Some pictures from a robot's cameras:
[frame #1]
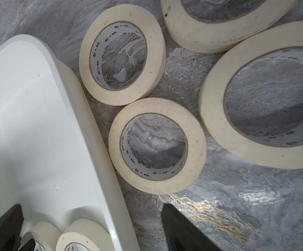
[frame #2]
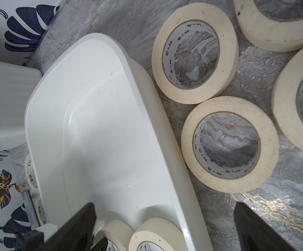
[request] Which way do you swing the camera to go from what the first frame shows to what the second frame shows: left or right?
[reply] Left
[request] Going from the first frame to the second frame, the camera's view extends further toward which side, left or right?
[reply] Left
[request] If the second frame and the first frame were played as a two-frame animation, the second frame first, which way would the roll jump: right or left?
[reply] Left
